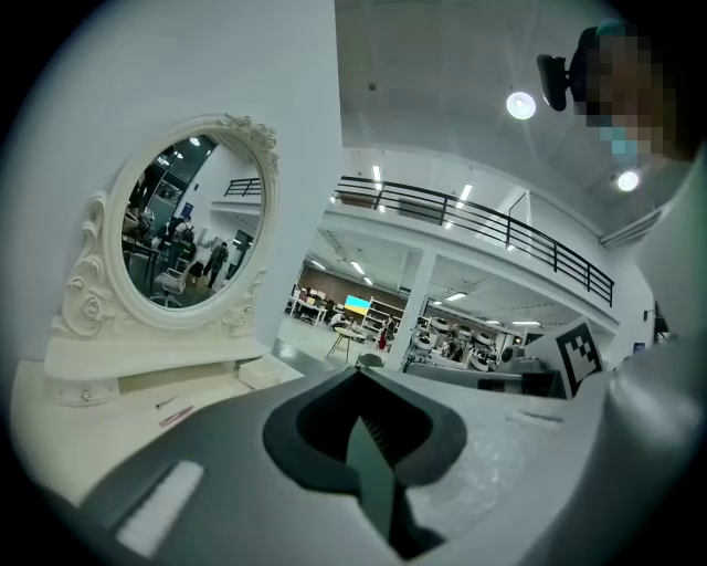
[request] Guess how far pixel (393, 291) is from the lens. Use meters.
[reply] 5.263
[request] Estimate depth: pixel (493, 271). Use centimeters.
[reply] 227.0
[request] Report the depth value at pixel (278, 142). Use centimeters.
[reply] 46.8
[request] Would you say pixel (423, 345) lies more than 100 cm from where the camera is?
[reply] Yes
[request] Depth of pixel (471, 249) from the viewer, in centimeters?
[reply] 239.7
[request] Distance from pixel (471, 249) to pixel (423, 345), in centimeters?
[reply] 174.0
